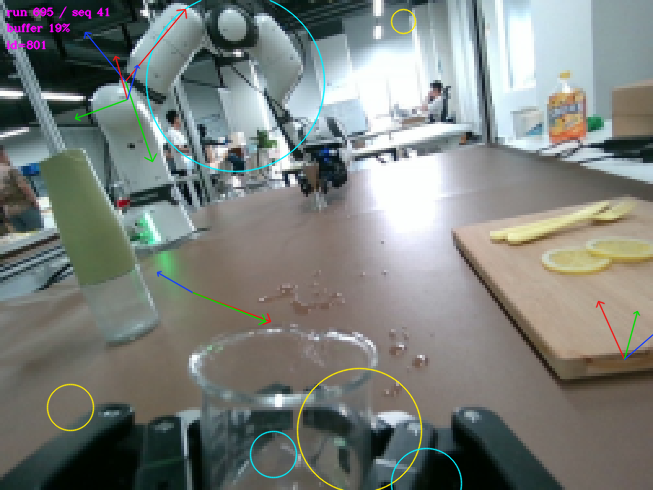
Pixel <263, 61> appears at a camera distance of 1020 millimeters.
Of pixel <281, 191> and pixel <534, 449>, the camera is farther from pixel <281, 191>.
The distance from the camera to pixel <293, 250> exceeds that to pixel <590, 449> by 503 millimeters.
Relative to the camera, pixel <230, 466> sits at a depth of 89 millimeters.
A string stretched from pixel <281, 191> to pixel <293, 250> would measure 875 millimeters.
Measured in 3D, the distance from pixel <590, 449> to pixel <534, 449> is 28 millimeters.
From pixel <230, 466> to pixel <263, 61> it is 1082 millimeters.
